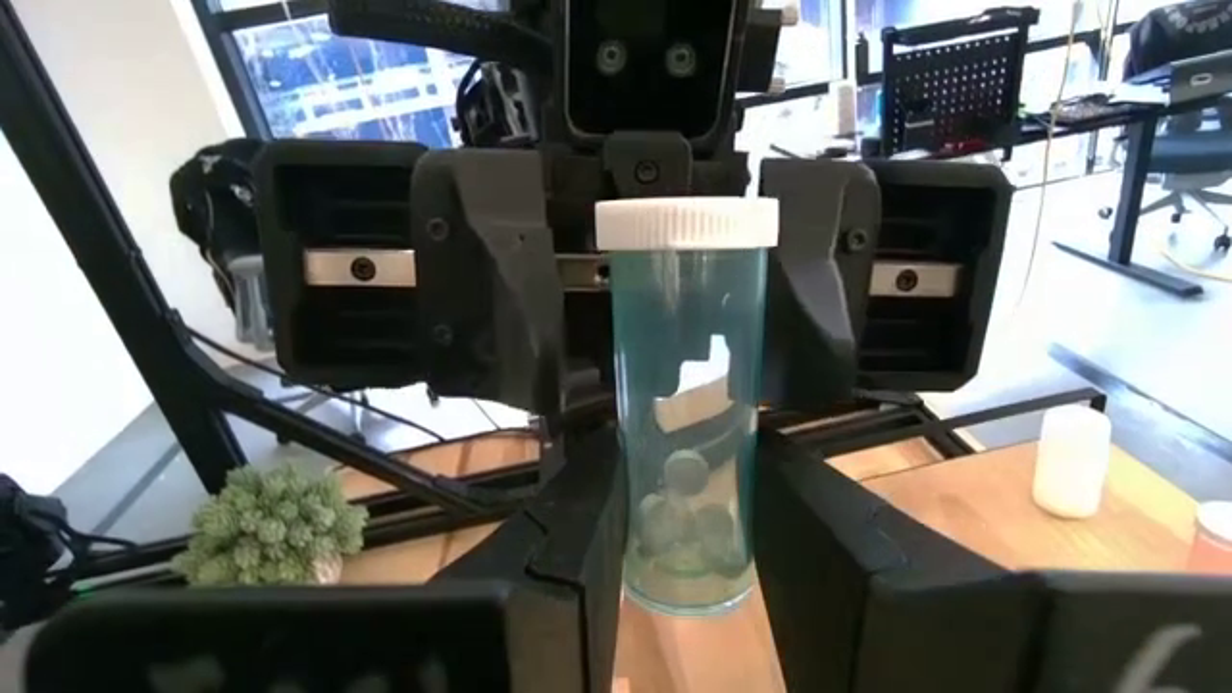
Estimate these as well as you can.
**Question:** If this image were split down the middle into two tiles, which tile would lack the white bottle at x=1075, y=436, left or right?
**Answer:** Left

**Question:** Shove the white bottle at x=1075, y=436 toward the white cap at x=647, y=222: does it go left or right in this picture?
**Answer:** Left

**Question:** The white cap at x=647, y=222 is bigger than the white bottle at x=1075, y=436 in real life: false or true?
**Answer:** False

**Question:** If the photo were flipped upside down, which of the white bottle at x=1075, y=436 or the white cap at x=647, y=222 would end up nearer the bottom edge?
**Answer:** The white cap

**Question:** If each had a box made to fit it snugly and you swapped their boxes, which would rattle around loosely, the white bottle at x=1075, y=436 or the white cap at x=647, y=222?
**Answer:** The white cap

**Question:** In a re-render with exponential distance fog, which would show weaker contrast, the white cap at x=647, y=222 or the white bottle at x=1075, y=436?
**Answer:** The white bottle

